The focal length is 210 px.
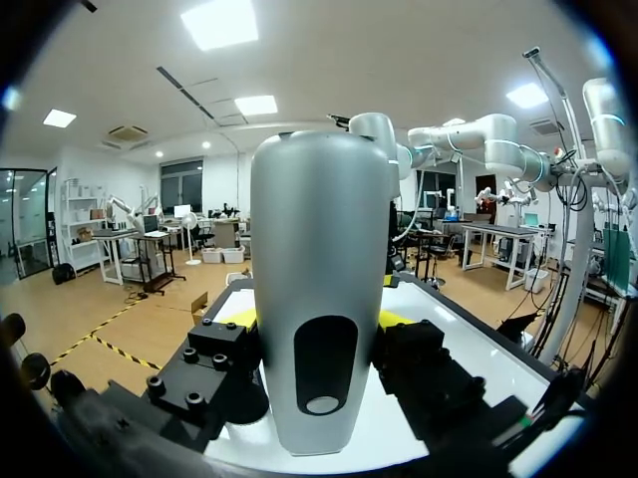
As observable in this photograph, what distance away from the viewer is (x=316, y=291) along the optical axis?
70mm

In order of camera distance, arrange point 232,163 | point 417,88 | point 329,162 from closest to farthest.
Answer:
point 329,162, point 417,88, point 232,163

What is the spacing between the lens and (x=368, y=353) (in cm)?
8.2

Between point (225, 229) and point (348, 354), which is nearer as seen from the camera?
point (348, 354)

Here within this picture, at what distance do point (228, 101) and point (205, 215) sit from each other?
3509mm

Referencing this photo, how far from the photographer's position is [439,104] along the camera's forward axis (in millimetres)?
2442

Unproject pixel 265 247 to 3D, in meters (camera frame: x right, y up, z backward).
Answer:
(-0.019, -0.006, -0.074)

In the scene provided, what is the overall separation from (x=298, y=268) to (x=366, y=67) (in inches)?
105.20

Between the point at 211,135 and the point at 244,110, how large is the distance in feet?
4.373

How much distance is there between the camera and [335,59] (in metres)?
1.721

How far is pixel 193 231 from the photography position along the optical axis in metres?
4.142

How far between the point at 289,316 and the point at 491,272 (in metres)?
3.873

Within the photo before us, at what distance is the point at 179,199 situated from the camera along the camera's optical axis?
196.81 inches

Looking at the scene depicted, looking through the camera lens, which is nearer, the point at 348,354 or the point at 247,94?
the point at 348,354

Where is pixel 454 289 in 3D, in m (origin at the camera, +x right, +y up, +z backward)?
(1.736, -0.738, -2.236)

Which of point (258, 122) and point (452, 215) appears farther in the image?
point (452, 215)

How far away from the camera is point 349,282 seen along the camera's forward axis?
0.234 feet

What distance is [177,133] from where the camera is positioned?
10.488ft

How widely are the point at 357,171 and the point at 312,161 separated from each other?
0.60 inches

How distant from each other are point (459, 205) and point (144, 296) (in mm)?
6569

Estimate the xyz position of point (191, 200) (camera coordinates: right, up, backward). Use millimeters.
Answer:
(-3522, 871, -5054)

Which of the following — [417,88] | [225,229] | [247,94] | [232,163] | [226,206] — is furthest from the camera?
[232,163]

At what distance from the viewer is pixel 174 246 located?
465.8cm
